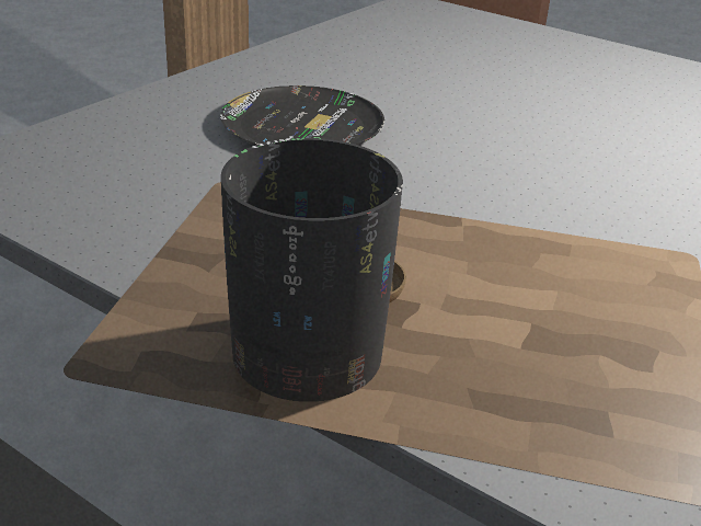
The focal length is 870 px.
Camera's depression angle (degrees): 32°
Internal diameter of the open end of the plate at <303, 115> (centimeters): 21 cm
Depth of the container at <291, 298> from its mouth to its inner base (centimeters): 16 cm
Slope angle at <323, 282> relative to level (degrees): 89°
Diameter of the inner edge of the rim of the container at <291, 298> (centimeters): 13 cm
